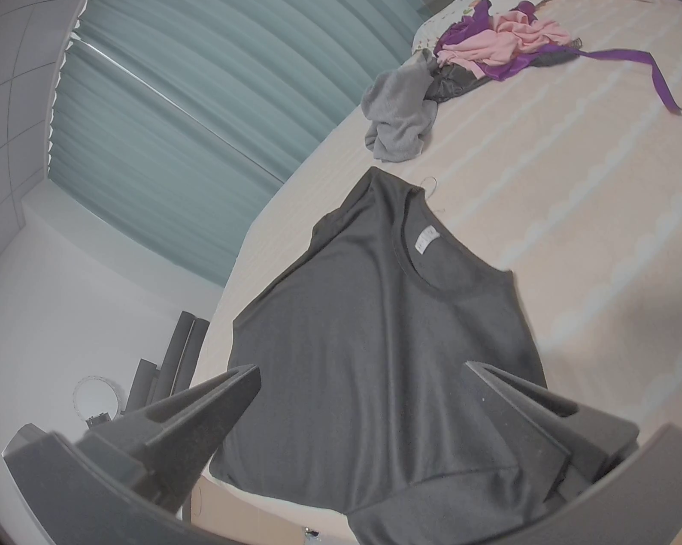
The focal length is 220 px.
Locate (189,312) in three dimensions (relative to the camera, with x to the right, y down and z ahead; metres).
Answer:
(-1.650, 0.451, 2.167)

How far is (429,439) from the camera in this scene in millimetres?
137

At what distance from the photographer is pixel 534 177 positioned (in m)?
0.162

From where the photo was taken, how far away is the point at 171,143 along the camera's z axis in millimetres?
1323

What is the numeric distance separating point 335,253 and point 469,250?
0.732 ft

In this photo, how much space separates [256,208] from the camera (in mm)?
1812

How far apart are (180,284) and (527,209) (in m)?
2.818

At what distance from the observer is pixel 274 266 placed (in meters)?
0.622

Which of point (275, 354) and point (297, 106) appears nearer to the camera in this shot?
point (275, 354)

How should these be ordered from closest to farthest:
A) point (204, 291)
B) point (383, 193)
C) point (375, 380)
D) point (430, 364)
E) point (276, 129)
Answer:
point (430, 364), point (375, 380), point (383, 193), point (276, 129), point (204, 291)

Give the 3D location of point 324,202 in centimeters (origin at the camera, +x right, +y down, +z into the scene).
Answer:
(-4.4, -18.1, 56.1)

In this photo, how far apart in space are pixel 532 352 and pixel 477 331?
0.146 feet

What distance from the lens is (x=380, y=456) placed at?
0.520 feet

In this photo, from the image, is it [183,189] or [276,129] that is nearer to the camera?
[276,129]

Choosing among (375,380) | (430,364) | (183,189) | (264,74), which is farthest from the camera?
(183,189)

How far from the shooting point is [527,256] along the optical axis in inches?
5.79

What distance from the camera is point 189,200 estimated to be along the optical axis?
170.2 cm

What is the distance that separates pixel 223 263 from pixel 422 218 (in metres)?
2.468

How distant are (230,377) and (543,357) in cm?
18.3

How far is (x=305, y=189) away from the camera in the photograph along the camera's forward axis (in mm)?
801

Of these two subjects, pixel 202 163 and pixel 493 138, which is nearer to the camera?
pixel 493 138

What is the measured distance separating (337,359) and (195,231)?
2.276m

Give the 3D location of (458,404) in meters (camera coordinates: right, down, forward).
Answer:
(0.086, 0.100, 0.139)
